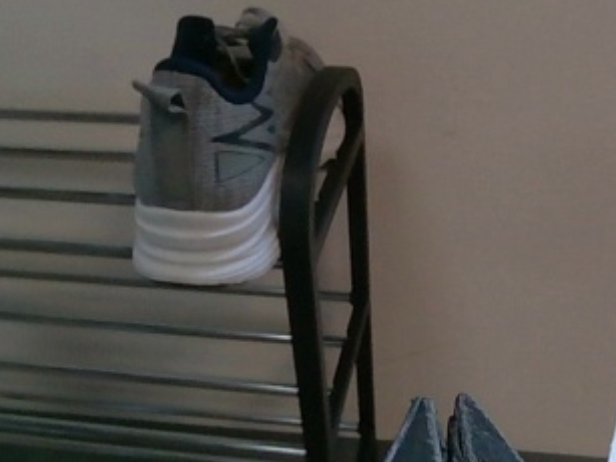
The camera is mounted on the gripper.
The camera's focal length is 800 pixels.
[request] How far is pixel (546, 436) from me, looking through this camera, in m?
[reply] about 0.811 metres
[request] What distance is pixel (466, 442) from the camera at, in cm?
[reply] about 8.5 centimetres
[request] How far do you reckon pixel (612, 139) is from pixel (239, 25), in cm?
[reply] about 30.2 centimetres
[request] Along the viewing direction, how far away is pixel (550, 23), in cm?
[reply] about 56.8 centimetres
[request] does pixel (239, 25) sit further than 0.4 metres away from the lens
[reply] yes
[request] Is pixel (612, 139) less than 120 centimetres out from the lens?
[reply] yes
